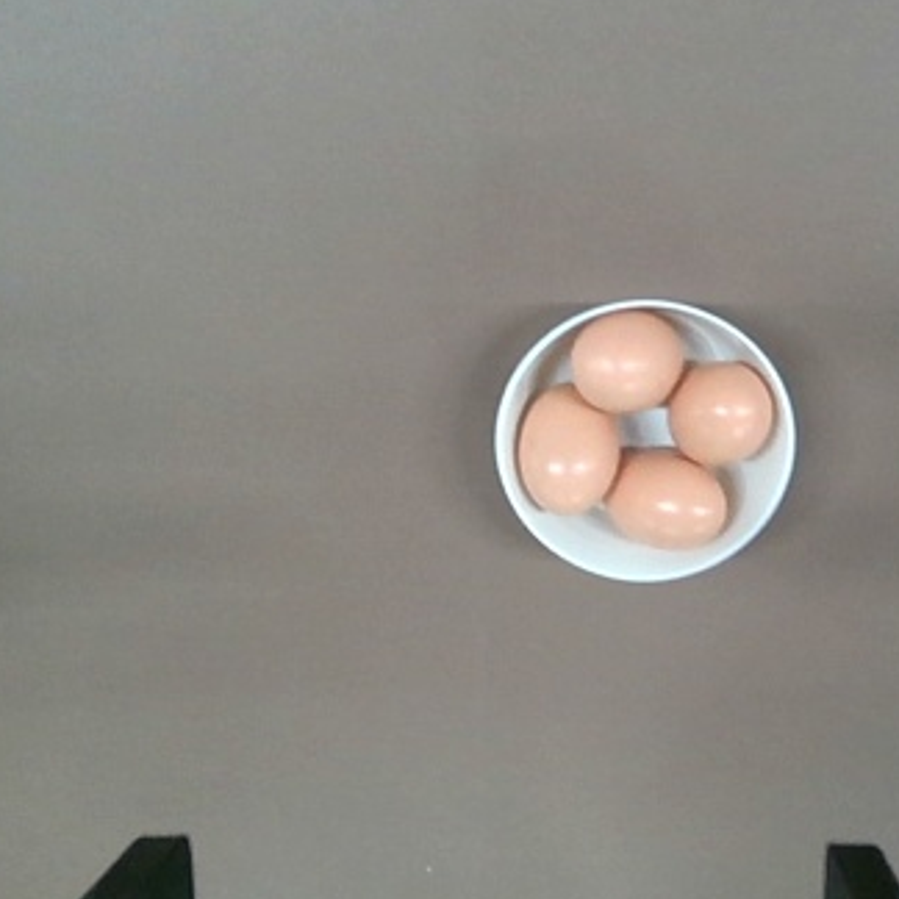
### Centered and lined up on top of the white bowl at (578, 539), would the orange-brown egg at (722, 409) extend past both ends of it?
No

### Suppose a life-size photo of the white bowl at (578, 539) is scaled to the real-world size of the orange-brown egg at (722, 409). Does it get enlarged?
No

